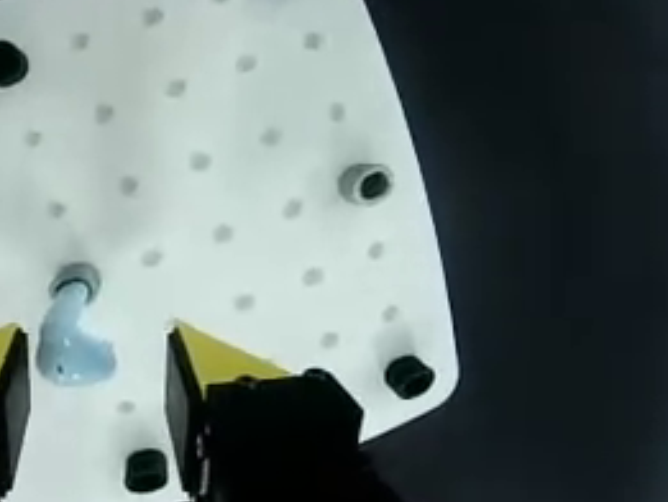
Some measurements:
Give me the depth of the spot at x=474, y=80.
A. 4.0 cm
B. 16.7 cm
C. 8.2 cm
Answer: B.
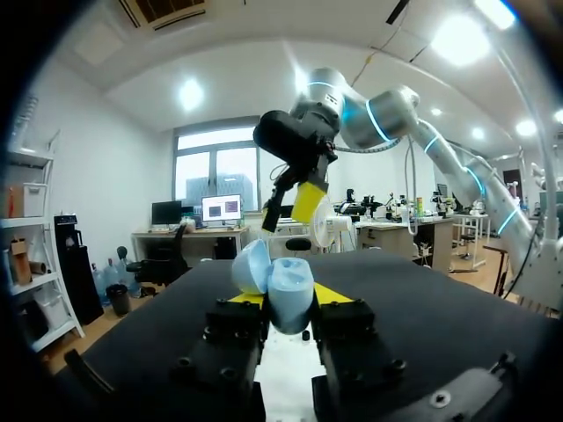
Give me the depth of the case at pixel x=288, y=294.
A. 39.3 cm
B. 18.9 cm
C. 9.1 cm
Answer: C.
